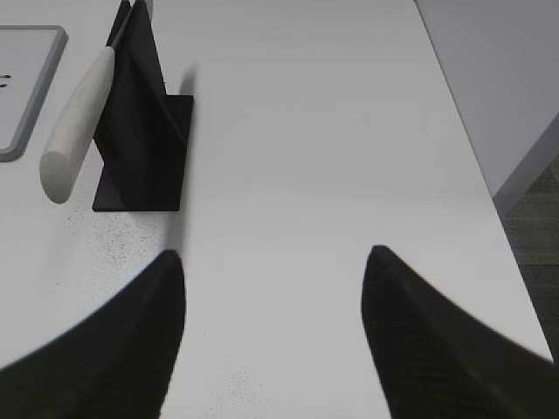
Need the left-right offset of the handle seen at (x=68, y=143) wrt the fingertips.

Close to 12.0 centimeters left.

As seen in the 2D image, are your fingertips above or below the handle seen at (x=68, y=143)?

In the 2D image, the fingertips are below the handle seen at (x=68, y=143).

